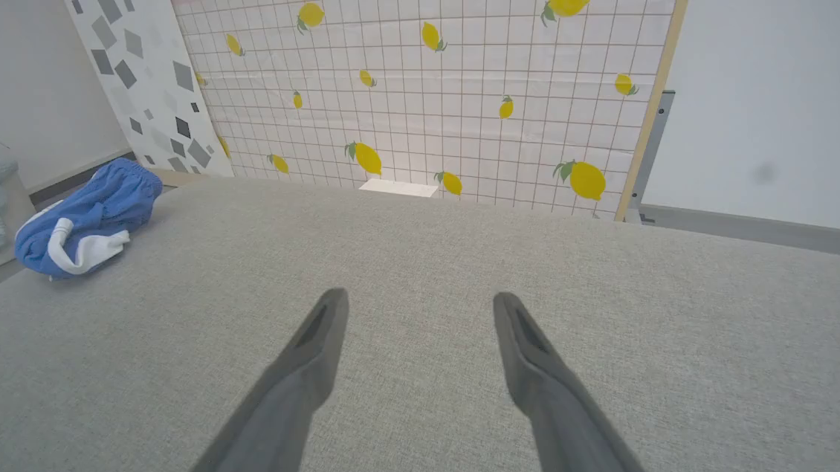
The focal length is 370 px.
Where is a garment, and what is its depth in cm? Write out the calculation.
Pixel: (84, 218)
Edges: (30, 268), (157, 176)
Apparent span = √((157 - 30)² + (268 - 176)²) = 157 px
Physical span ≈ 16.8 cm
Distance from the camera = focal length · physical span / apparent span = 370 · 16.8 / 157 = 39.6 cm
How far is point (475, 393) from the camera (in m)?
0.240
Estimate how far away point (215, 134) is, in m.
1.199
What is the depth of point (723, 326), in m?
0.270
